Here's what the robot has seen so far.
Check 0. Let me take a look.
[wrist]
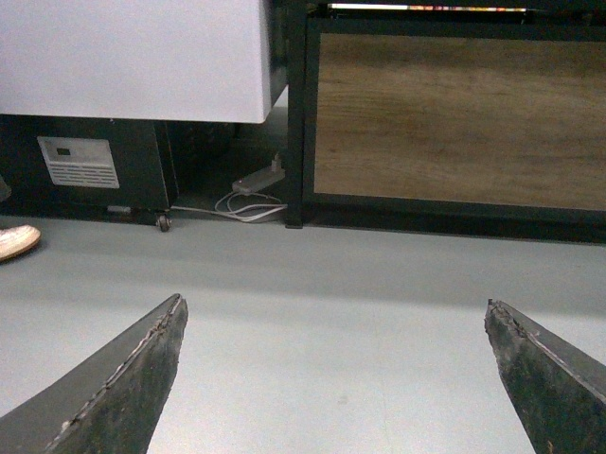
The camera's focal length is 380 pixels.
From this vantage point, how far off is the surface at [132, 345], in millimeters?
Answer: 76 mm.
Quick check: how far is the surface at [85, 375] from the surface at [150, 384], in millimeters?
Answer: 16 mm.
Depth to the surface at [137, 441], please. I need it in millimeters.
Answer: 77 mm.
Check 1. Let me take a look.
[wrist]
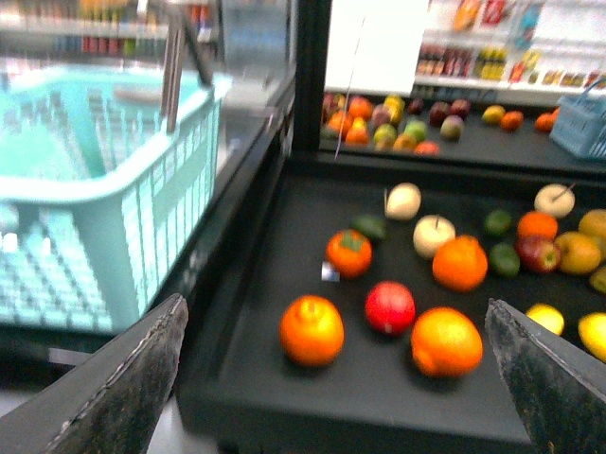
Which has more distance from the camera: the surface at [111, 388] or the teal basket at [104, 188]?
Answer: The teal basket at [104, 188].
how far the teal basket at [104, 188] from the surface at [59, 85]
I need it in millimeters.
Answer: 352 mm.
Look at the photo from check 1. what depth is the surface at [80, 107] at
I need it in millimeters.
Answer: 533 mm.
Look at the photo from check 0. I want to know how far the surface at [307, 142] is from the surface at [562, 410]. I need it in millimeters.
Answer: 944 mm.
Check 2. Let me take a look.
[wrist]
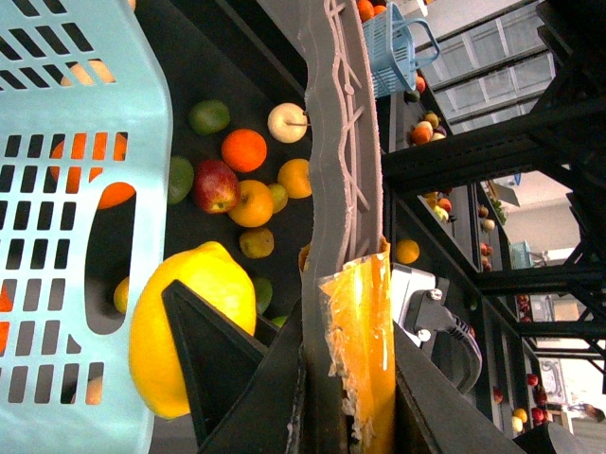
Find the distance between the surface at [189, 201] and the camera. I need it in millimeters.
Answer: 598 mm.
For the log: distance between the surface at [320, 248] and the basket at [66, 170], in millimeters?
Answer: 258 mm.
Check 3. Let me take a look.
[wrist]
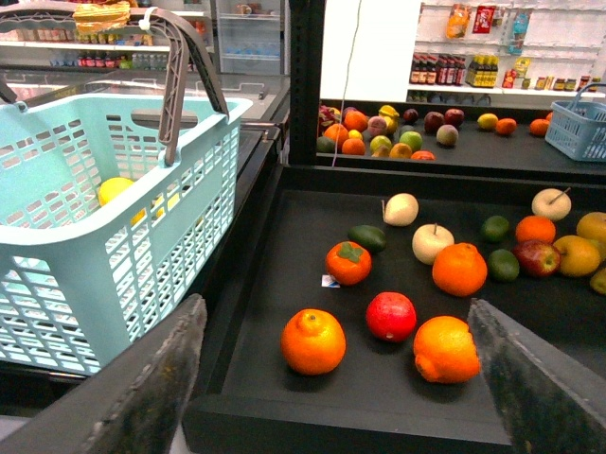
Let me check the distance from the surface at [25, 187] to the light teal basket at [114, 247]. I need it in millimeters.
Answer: 287 mm.
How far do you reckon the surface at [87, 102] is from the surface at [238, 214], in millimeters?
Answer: 279 mm.
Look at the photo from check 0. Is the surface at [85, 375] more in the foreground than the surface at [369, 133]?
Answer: Yes.
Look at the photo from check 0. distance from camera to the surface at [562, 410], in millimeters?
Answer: 75 mm.
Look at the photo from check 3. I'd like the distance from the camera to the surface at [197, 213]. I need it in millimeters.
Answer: 437 mm.
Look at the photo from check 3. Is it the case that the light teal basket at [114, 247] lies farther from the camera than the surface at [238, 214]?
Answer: No.
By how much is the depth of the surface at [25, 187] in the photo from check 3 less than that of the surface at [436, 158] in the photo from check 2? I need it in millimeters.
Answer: 536 mm.
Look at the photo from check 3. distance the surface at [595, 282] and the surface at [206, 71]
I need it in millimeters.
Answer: 775 mm.
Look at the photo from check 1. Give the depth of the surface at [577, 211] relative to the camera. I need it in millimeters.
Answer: 915 mm.
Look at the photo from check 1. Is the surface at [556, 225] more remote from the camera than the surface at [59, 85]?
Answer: Yes.
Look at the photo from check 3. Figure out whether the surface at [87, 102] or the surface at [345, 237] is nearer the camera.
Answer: The surface at [87, 102].
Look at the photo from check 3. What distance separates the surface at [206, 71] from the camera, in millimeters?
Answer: 379 mm.
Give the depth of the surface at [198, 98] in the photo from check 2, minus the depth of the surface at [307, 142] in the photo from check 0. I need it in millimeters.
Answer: -325 mm.
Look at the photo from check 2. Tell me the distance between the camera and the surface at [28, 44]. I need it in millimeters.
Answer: 217 mm.
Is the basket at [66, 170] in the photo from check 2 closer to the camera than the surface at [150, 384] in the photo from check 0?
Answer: No.
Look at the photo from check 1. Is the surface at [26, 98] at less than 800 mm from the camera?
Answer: Yes.
